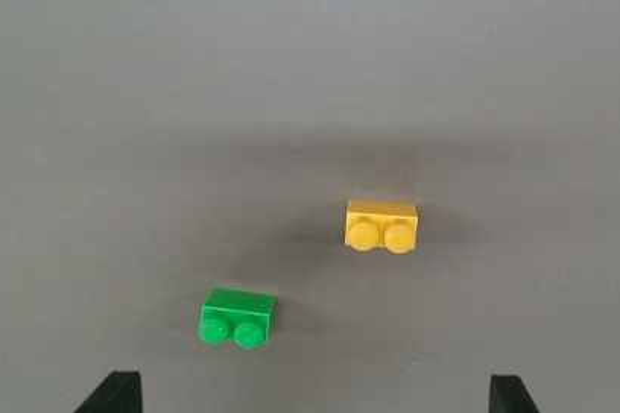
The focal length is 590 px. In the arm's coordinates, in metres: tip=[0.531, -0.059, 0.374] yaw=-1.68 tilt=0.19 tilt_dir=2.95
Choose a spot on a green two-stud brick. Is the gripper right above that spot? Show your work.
Green two-stud brick: at (240, 316)
Where the gripper would land: (350, 118)
Error right in the picture ~ -0.104 m
Error up in the picture ~ -0.172 m
Picture right, in the arm's axes = (cos(yaw), sin(yaw)) = (cos(-1.68), sin(-1.68)) = (-0.109, -0.994)
Picture up, in the arm's axes = (-sin(yaw), cos(yaw)) = (0.994, -0.109)
Move = error right * picture right + error up * picture up = -0.104 * (-0.109, -0.994) + (-0.172) * (0.994, -0.109) = (-0.160, 0.122) m
Target = tip + move = (0.531, -0.059) + (-0.160, 0.122) = (0.371, 0.063) m
Length of the move = sqrt((-0.160)**2 + 0.122**2) = 0.201 m
Lined up (within 0.02 m)? 0.201 >= 0.02, so no
